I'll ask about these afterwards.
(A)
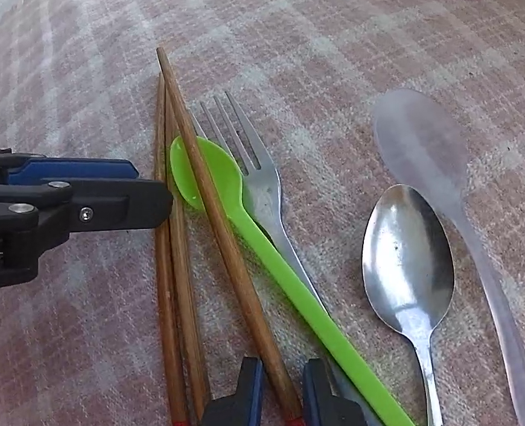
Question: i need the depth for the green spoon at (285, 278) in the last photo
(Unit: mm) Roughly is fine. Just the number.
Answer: 129

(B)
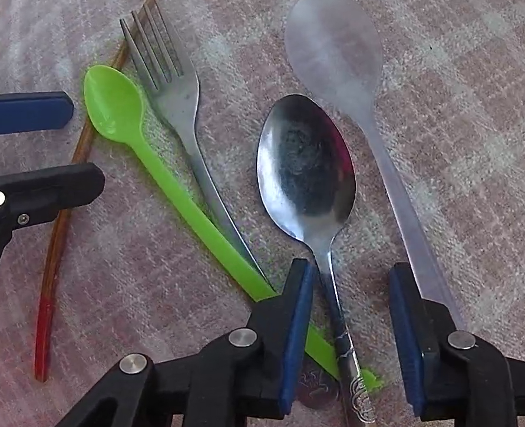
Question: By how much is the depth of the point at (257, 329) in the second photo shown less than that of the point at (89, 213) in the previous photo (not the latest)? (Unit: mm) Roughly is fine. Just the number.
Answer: 24

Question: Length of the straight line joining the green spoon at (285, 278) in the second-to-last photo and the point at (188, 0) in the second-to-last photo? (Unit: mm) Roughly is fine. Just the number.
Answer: 206

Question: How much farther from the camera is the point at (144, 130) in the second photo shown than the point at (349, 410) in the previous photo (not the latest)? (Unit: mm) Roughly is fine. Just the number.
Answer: 63

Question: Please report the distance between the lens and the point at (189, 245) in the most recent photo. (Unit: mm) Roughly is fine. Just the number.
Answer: 139

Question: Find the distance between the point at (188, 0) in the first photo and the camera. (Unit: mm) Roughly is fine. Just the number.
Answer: 224

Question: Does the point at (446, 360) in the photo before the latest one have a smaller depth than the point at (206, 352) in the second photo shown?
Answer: no

